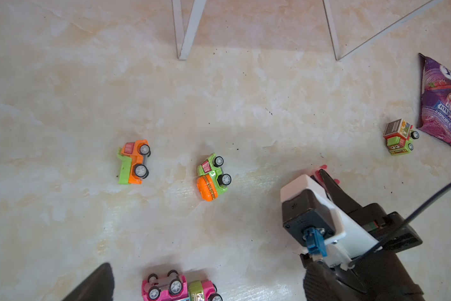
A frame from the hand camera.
Operator: If the orange truck seen at (x=135, y=162) stays put and the green-and-orange truck seen at (x=212, y=176) is nudged sideways toward it, is the green-and-orange truck seen at (x=212, y=176) nudged left or right?
Robot: left
Operator: From the camera's view, the space between the green-and-orange truck seen at (x=212, y=176) and the orange truck seen at (x=135, y=162) lies on which side of the green-and-orange truck seen at (x=212, y=176), left or right?
Robot: left
